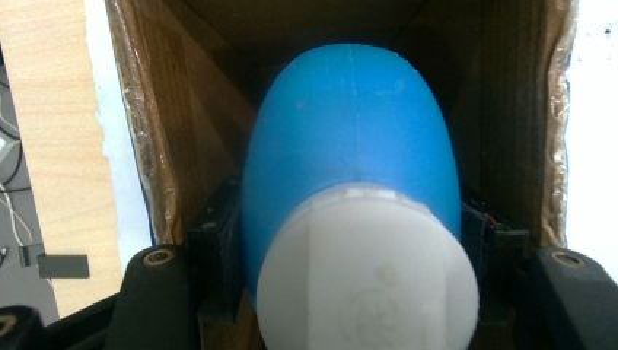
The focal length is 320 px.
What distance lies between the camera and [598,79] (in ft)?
0.729

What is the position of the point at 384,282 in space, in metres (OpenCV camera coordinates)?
(0.013, 0.018, 0.054)

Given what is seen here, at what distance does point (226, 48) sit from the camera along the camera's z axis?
0.423 ft

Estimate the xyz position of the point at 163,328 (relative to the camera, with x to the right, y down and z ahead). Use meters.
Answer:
(-0.023, 0.025, 0.051)

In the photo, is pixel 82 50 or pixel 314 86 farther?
pixel 82 50

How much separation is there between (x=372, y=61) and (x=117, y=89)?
0.234 metres

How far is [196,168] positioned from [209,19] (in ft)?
0.200

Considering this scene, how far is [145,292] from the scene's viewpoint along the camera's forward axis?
0.058 metres

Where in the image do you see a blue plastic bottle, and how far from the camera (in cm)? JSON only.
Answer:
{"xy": [350, 137], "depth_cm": 6.8}

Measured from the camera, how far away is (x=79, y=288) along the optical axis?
0.925 ft

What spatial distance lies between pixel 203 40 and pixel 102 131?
18.3 centimetres

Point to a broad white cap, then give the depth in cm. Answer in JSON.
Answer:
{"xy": [369, 269], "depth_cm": 5.4}

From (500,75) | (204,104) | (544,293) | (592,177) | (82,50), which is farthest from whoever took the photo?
(82,50)

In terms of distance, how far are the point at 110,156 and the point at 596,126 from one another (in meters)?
0.367

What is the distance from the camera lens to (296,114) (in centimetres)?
7.2

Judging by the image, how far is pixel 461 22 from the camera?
104 millimetres

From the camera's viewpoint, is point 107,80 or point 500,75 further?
point 107,80

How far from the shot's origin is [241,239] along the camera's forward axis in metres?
0.079

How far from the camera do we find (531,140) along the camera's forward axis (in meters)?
0.076
